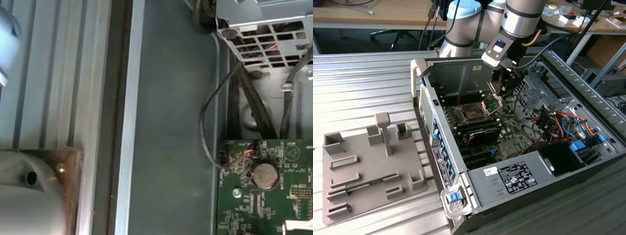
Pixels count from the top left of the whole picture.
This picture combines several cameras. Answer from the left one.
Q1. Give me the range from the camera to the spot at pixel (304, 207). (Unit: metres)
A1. I'd estimate 0.251 m.

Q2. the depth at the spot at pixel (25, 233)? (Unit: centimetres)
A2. Looks like 31.2 cm.

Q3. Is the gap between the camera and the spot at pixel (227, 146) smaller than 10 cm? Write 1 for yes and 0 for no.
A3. 0

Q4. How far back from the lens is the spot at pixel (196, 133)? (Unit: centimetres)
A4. It's 24.6 cm away.

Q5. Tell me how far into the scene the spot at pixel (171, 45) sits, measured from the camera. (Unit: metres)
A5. Its depth is about 0.215 m.

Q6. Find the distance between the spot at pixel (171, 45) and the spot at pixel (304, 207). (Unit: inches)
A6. ~5.9 in

